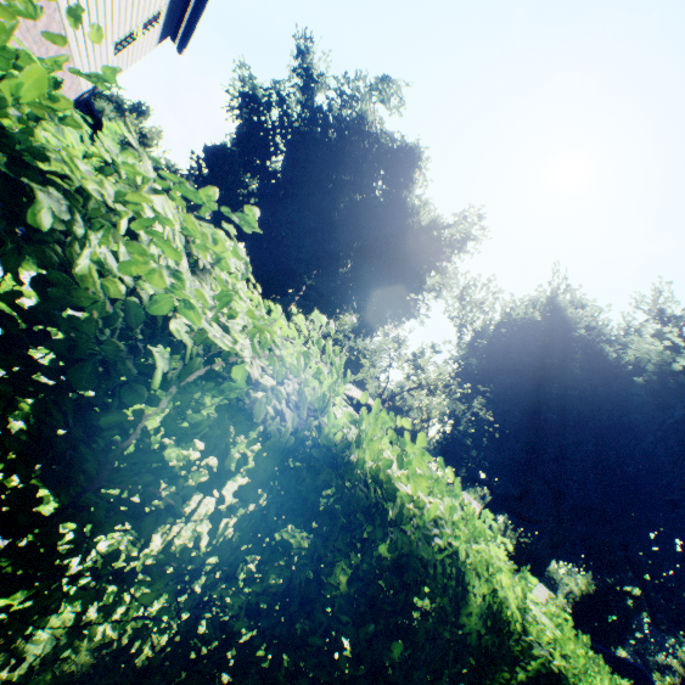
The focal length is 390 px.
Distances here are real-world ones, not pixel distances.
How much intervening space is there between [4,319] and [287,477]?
921 mm

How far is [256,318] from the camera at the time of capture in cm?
132

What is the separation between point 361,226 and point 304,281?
28.8 ft

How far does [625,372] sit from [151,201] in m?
26.2

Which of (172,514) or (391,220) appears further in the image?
(391,220)

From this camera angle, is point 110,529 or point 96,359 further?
point 110,529

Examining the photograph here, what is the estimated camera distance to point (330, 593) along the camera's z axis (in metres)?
1.81

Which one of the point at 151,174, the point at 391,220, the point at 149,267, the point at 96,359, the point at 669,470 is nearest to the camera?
the point at 96,359

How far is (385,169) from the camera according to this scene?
3444 cm

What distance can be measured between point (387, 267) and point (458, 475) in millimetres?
39771

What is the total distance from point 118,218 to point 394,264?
32698 mm

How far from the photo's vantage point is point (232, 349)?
122 cm

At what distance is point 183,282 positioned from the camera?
0.99 meters

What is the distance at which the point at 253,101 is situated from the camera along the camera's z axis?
3474 cm

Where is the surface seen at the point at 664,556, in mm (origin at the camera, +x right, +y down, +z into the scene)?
(19386, 12867, 23075)

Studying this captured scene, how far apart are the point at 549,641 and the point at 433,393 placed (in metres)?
58.4

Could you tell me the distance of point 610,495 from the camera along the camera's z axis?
2185 centimetres

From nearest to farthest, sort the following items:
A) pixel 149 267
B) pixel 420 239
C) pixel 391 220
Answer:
pixel 149 267 → pixel 420 239 → pixel 391 220

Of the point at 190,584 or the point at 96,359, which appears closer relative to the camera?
the point at 96,359

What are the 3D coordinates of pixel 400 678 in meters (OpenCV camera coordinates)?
(0.28, 1.61, 1.84)

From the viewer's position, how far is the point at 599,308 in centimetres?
3080

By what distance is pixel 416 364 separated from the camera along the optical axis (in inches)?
2378

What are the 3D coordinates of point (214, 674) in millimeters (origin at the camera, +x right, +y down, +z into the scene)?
(-531, 1381, 1604)
